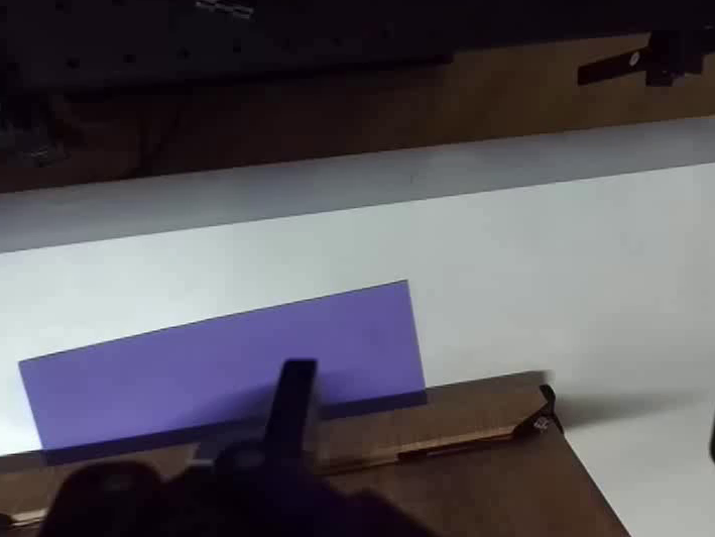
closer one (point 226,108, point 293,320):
Point 293,320
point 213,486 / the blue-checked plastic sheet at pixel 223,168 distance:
Not in frame
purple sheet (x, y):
207,365
